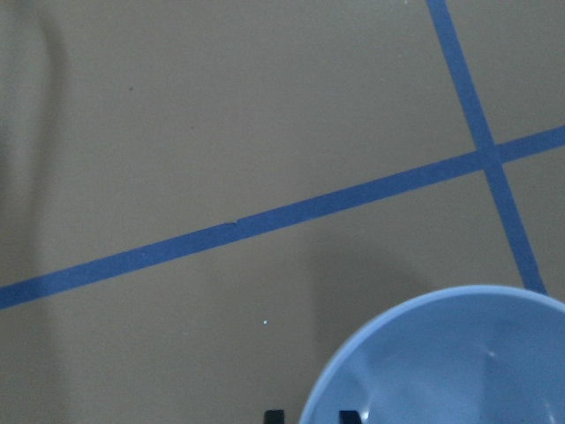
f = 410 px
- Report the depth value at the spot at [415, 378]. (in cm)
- 18.5 centimeters
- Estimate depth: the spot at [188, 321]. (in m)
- 0.193 meters
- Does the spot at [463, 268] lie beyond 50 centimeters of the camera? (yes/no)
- No
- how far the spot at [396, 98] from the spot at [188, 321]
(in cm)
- 15.1 centimeters
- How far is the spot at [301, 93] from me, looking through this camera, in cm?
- 20.8 centimeters
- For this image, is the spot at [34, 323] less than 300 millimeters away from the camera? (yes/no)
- Yes
